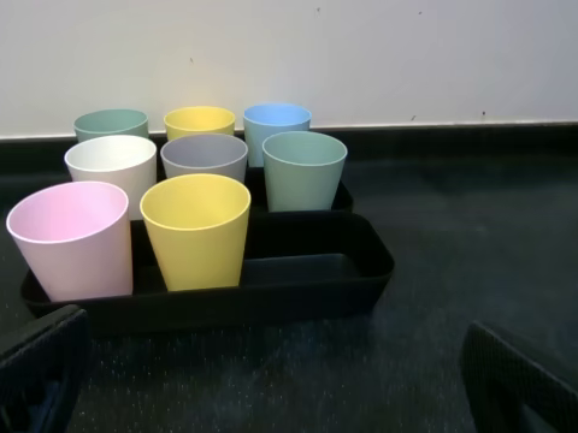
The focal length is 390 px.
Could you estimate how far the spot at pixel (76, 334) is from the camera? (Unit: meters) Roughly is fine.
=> 0.09
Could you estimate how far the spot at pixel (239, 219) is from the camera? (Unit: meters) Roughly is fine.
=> 0.25
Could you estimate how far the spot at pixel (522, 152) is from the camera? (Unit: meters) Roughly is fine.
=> 0.56
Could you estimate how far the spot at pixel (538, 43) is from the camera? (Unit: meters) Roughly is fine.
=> 0.50
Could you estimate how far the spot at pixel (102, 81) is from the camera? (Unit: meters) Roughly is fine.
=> 0.41
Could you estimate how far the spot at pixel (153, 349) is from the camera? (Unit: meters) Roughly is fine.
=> 0.26
